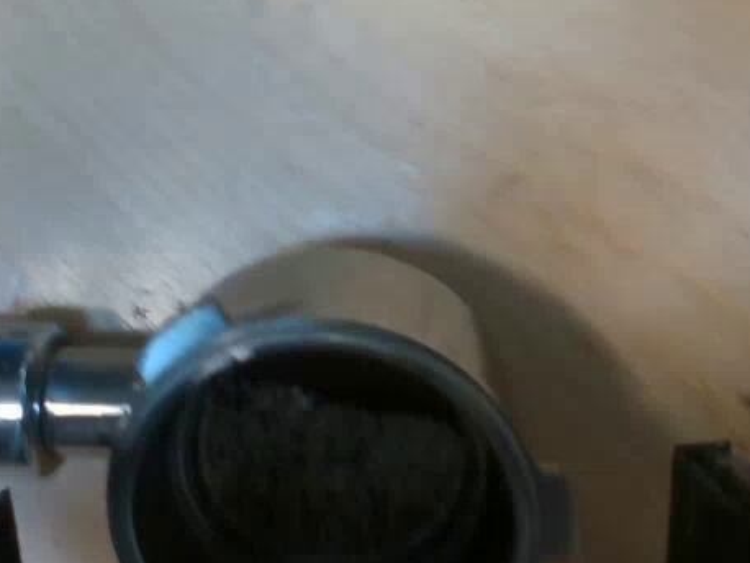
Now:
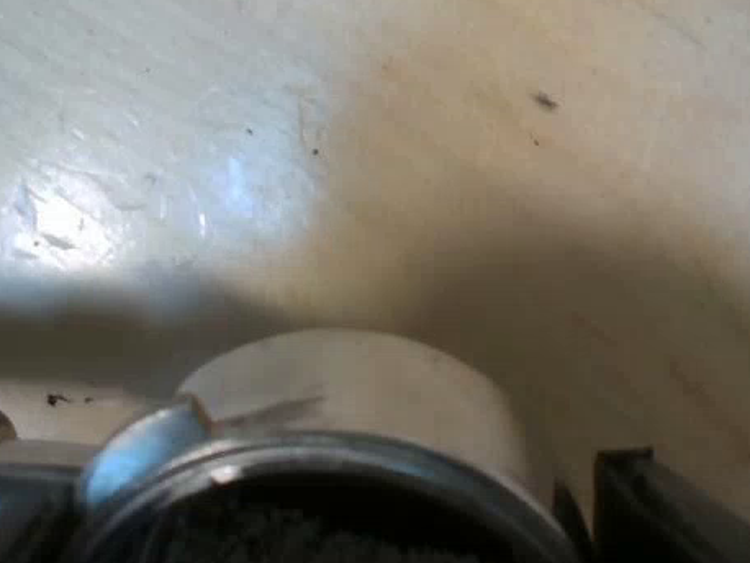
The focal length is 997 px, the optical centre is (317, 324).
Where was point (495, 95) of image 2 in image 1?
[702, 395]
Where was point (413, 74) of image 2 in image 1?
[618, 361]
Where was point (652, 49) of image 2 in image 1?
out of view
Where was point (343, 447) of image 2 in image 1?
moved
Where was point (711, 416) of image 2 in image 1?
out of view
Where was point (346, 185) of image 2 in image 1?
hidden
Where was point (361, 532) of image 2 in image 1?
moved
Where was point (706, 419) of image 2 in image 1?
out of view
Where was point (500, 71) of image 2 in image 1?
[711, 372]
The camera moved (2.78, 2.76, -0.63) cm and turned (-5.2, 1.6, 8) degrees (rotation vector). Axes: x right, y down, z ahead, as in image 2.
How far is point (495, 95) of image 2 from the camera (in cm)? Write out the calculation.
In image 1: (702, 395)
Lens distortion: small
With the camera's turn undone = (702, 395) rotated by (5.2, -1.6, -8) degrees = (670, 253)
Parallax in x = 670 - 495 = 175 px
Pixels from centre = 670 - 317 = 353 px
Depth = (focal length * move right - pixels from centre * move ahead) / parallax = (997 * 2.78 - 353 * (-0.63)) / 175 = (2771.66 - (-222.39)) / 175 = 2994.05 / 175 = 17.1 cm
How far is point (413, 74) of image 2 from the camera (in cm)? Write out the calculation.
In image 1: (618, 361)
Lens distortion: small
With the camera's turn undone = (618, 361) rotated by (5.2, -1.6, -8) degrees = (585, 231)
Parallax in x = 585 - 413 = 172 px
Pixels from centre = 585 - 317 = 268 px
Depth = (focal length * move right - pixels from centre * move ahead) / parallax = (997 * 2.78 - 268 * (-0.63)) / 172 = (2771.66 - (-168.84)) / 172 = 2940.5 / 172 = 17.1 cm
